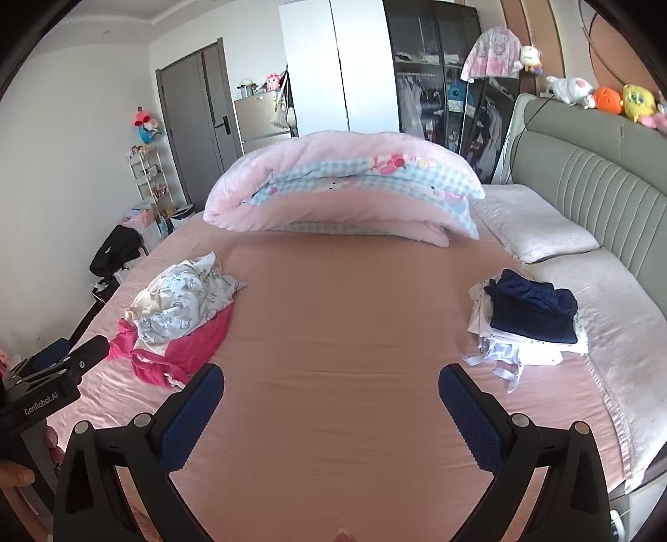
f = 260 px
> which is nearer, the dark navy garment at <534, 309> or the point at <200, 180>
The dark navy garment at <534, 309>.
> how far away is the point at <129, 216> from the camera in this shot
153.9 centimeters.
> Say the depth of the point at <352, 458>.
30.9 centimeters.
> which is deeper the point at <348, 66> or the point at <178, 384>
The point at <348, 66>.
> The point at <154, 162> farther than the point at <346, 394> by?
129.9 centimeters.
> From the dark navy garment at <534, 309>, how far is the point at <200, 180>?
271.6 centimeters.
